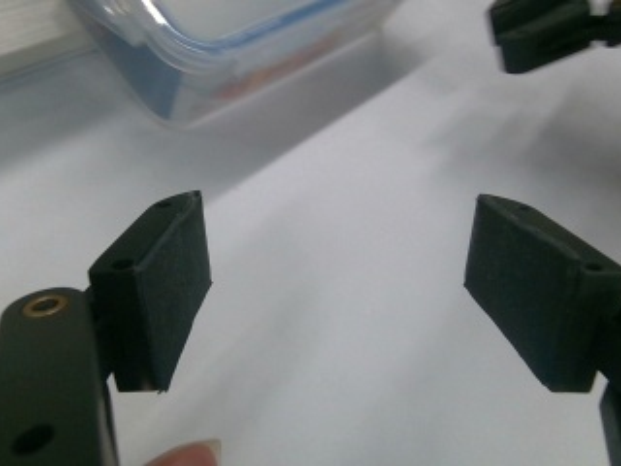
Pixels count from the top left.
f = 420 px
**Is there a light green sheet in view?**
no

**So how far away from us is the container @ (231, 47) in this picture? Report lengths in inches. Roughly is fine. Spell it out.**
seven inches

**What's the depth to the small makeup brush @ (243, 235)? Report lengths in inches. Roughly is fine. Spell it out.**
small makeup brush not visible

